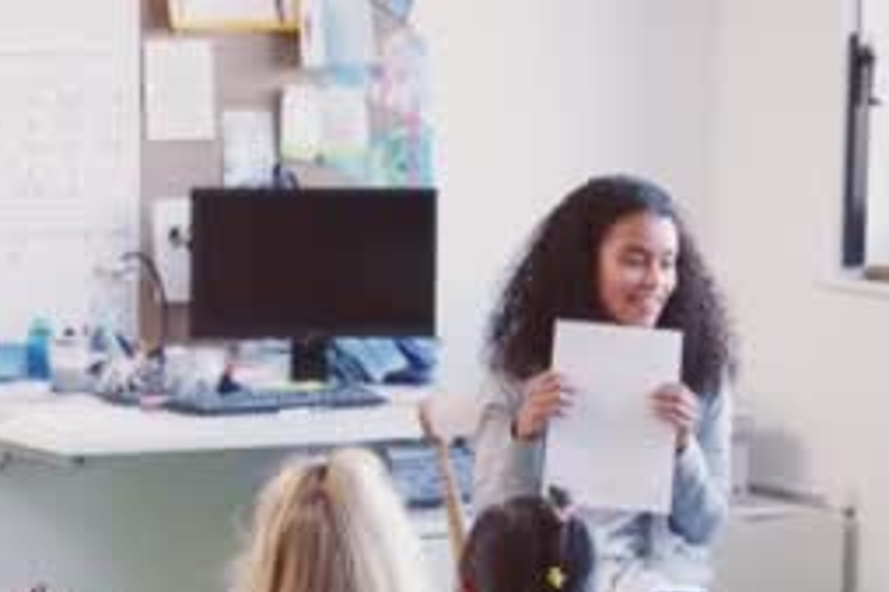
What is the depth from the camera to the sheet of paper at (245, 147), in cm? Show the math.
Opposite edges: (248, 108), (248, 186)
Actual span across the view ≈ 16.2 cm
Span in pixels = 186 − 108 = 78 px
Focal length ≈ 2910 px
Depth = focal length × actual span / span in pixels = 2910 × 16.2 / 78 = 604.4 cm
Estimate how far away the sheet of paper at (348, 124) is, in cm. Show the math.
Opposite edges: (336, 84), (334, 165)
Actual span across the view ≈ 17.3 cm
Span in pixels = √((336 − 334)² + (165 − 84)²) = 81 px
Depth = focal length × actual span / span in pixels = 2910 × 17.3 / 81 = 621.5 cm
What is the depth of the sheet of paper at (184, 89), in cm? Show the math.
Opposite edges: (179, 36), (179, 141)
Actual span across the view ≈ 21.6 cm
Span in pixels = 141 − 36 = 105 px
Depth = focal length × actual span / span in pixels = 2910 × 21.6 / 105 = 598.6 cm
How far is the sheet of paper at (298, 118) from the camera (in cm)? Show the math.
Opposite edges: (301, 83), (301, 162)
Actual span across the view ≈ 16.7 cm
Span in pixels = 162 − 83 = 79 px
Depth = focal length × actual span / span in pixels = 2910 × 16.7 / 79 = 615.2 cm
